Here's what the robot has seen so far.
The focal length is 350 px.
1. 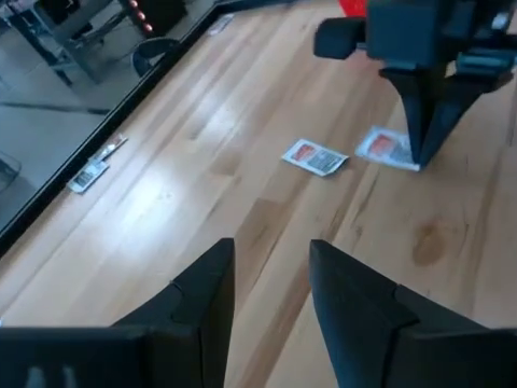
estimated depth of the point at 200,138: 17.5 inches
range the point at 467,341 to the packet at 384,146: 11.7 inches
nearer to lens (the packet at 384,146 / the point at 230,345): the point at 230,345
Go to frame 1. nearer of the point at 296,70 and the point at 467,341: the point at 467,341
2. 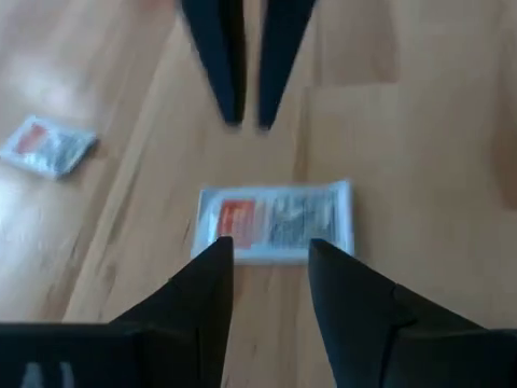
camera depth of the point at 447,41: 7.0 inches
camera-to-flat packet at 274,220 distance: 5.6 inches
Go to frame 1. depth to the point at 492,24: 8.1 inches
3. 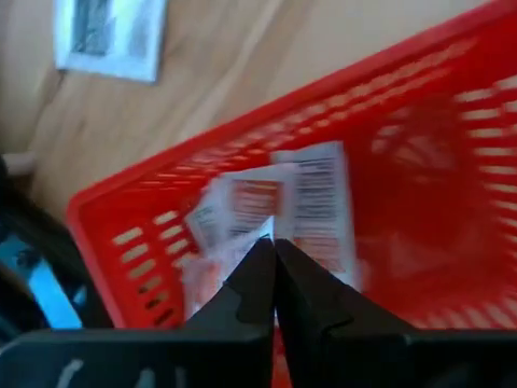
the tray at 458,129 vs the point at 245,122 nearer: the point at 245,122
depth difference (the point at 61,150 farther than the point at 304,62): 1.2 inches
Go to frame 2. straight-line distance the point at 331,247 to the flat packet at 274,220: 1.7 inches
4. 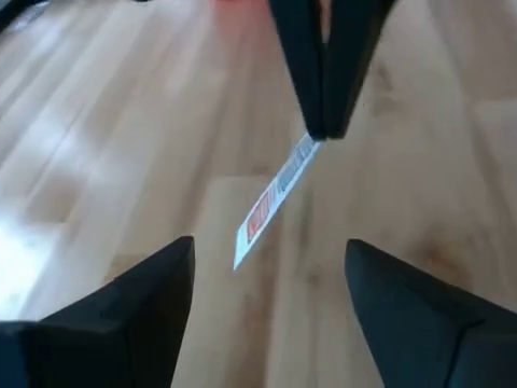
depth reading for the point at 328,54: 3.5 inches
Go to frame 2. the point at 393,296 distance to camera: 2.8 inches
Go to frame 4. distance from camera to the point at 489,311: 2.6 inches
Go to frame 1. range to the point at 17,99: 144.0 inches
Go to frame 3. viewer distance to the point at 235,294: 2.7 inches
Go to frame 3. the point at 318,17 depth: 5.7 inches
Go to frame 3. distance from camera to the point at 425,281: 6.0 inches
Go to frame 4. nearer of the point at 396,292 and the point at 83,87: the point at 396,292
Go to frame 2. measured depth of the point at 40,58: 9.7 inches
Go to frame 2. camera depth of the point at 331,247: 4.0 inches
